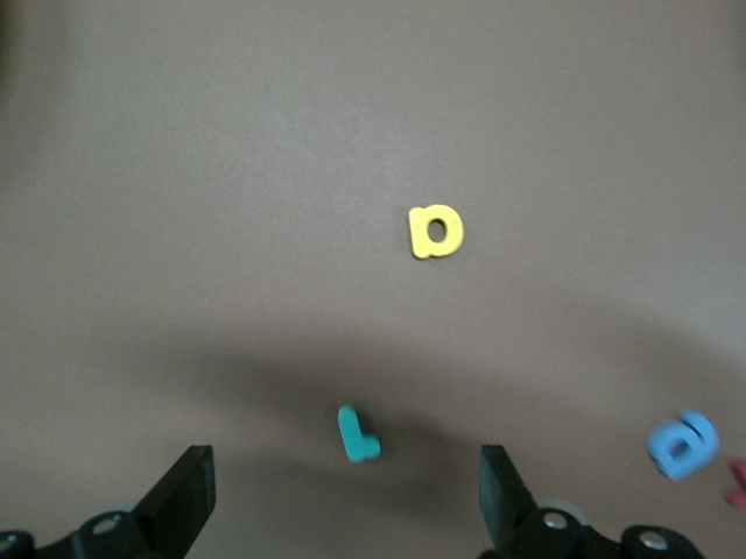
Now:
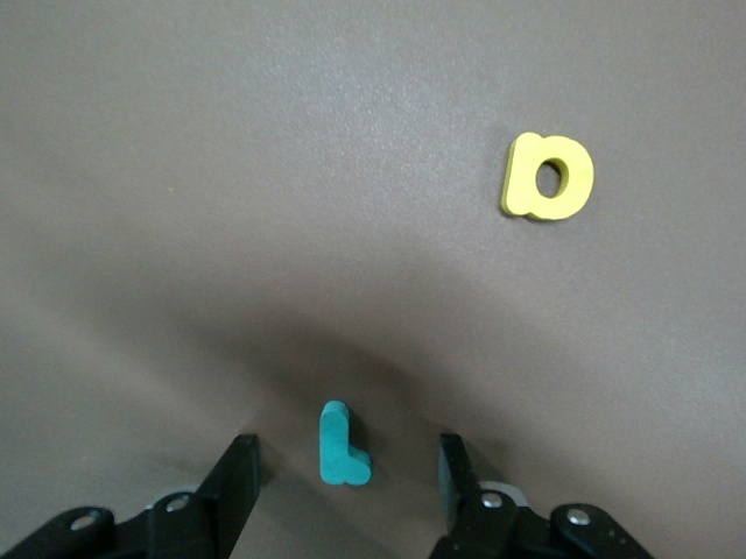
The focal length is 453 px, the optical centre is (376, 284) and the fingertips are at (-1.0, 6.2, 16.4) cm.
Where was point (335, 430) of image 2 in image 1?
[349, 425]
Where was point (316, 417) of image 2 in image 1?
[335, 417]
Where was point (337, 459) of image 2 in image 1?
[355, 443]
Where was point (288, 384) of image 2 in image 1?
[312, 393]
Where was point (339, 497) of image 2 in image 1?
[364, 470]
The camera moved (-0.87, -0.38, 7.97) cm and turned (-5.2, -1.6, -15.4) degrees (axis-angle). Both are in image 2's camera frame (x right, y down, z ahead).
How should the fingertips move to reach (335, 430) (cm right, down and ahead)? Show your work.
In image 1: (349, 425)
Lens distortion: small
With the camera's turn undone = (349, 425) rotated by (5.2, 1.6, 15.4) degrees = (332, 371)
Shift in y = 371 - 430 = -59 px
Pixels from centre = 371 - 284 = 87 px
Depth = (focal length × move down - pixels from centre × move ahead) / shift = (453 × (-0.38) - 87 × 7.97) / (-59) = (-172.14 - 693.39) / (-59) = -865.53 / (-59) = 14.7 cm
Right of the camera = (x - centre x) × depth / focal length = (335 - 376) × 14.7 / 453 = -1.3 cm
Down from the camera = (y - centre y) × depth / focal length = (430 - 284) × 14.7 / 453 = 4.7 cm
From the fingertips = (right, down, depth) - fingertips = (-1.3, 4.7, 14.7) - (-1.0, 6.2, 16.4) = (-0.3, -1.5, -1.7) cm
Would the fingertips close on that exact spot? maybe
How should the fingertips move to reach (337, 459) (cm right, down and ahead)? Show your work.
In image 1: (355, 443)
Lens distortion: small
With the camera's turn undone = (355, 443) rotated by (5.2, 1.6, 15.4) degrees = (333, 389)
Shift in y = 389 - 459 = -70 px
Pixels from centre = 389 - 284 = 105 px
Depth = (focal length × move down - pixels from centre × move ahead) / shift = (453 × (-0.38) - 105 × 7.97) / (-70) = (-172.14 - 836.85) / (-70) = -1008.99 / (-70) = 14.4 cm
Right of the camera = (x - centre x) × depth / focal length = (337 - 376) × 14.4 / 453 = -1.2 cm
Down from the camera = (y - centre y) × depth / focal length = (459 - 284) × 14.4 / 453 = 5.6 cm
From the fingertips = (right, down, depth) - fingertips = (-1.2, 5.6, 14.4) - (-1.0, 6.2, 16.4) = (-0.2, -0.6, -2.0) cm
Would the fingertips close on that exact spot? yes
